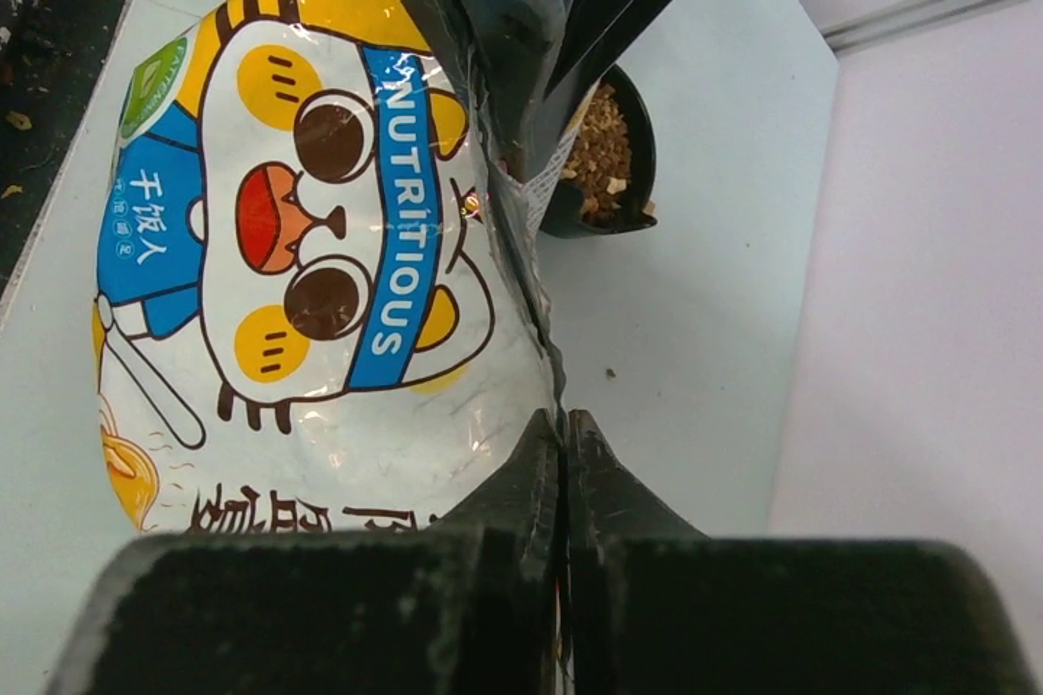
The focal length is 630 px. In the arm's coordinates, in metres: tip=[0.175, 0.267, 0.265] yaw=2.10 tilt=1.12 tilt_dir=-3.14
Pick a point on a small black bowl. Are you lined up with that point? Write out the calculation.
Small black bowl: at (562, 223)
Where the gripper would land, going straight down: (495, 414)
Error right in the image ≈ 0.207 m
Error up in the image ≈ 0.108 m
Image right, in the arm's axes = (cos(yaw), sin(yaw)) = (cos(2.10), sin(2.10)) = (-0.505, 0.863)
Image up, in the arm's axes = (-sin(yaw), cos(yaw)) = (-0.863, -0.505)
Move = error right · image right + error up · image up = 0.207 · (-0.505, 0.863) + 0.108 · (-0.863, -0.505) = (-0.198, 0.124) m
Target = tip + move = (0.175, 0.267) + (-0.198, 0.124) = (-0.023, 0.391) m
Length of the move = √((-0.198)² + 0.124²) = 0.234 m
Lined up (within 0.02 m)? 0.234 ≥ 0.02, so no
